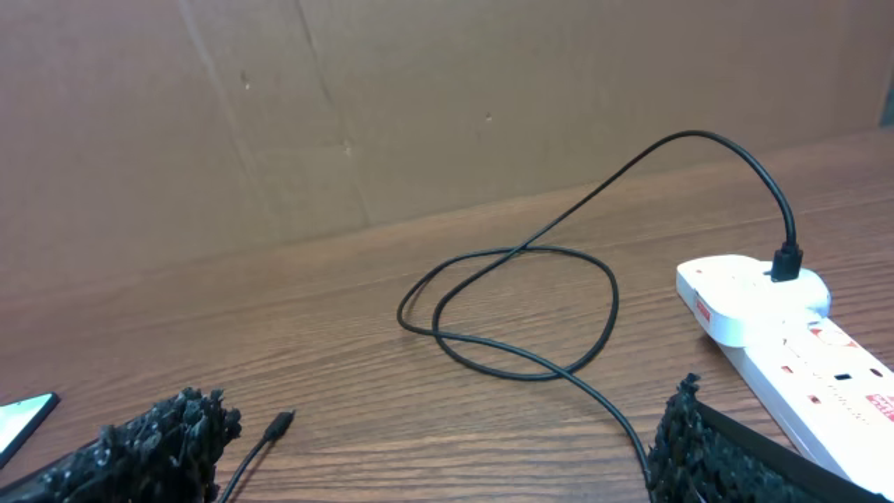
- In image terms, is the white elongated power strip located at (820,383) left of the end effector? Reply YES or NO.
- NO
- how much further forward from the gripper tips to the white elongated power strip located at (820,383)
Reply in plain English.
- The gripper's remaining advance to be level with the white elongated power strip located at (820,383) is 0.125 m.
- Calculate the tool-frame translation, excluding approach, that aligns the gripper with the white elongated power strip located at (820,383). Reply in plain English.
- The in-plane displacement from the gripper axis to the white elongated power strip located at (820,383) amounts to 0.209 m to the right and 0.100 m down.
